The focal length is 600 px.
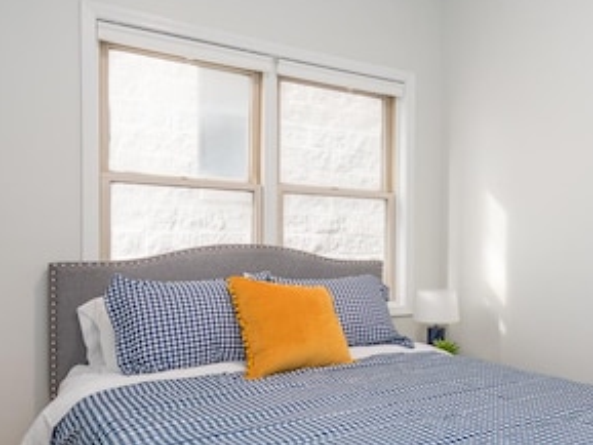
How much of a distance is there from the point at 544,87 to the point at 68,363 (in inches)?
98.4

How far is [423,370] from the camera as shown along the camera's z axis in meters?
2.17

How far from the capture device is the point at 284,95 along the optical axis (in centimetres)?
330

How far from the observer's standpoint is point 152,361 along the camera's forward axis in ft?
7.49

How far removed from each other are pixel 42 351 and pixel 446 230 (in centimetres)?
221

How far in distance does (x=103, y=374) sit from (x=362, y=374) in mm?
958

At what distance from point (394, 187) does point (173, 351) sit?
1.77 metres

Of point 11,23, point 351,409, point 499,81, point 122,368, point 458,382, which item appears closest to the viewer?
point 351,409

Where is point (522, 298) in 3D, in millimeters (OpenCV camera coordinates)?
(1176, 393, 2974)

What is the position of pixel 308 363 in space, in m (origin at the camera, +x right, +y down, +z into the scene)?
(0.05, 0.54, 2.28)

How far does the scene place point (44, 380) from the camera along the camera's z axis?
2.66m

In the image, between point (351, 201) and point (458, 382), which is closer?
point (458, 382)

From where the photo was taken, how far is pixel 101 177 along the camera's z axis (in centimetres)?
290

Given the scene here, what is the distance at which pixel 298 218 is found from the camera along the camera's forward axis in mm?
3312

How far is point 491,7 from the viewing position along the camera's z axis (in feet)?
10.9

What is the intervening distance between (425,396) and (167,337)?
1.03 metres

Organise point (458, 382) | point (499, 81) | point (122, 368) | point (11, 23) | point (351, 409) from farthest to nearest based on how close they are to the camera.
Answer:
point (499, 81)
point (11, 23)
point (122, 368)
point (458, 382)
point (351, 409)

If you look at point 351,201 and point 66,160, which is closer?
point 66,160

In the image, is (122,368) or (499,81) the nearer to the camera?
(122,368)

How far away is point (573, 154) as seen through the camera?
2.71 m

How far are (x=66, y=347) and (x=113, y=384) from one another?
56cm

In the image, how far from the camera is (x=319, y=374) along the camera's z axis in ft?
7.08

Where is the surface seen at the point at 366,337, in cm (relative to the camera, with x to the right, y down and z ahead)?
(32, 52, 265)
